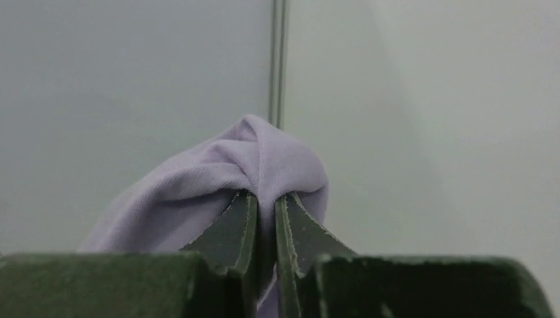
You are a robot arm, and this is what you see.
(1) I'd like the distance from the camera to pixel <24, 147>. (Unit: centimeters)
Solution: ~65.7 centimeters
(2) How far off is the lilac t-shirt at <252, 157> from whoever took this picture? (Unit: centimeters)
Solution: ~12.9 centimeters
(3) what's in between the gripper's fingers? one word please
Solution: cloth
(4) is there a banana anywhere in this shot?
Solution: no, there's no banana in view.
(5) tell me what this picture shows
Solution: a dark two-fingered gripper is pinching a piece of soft lilac cloth in front of plain pale grey panels.
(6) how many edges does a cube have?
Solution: twelve edges
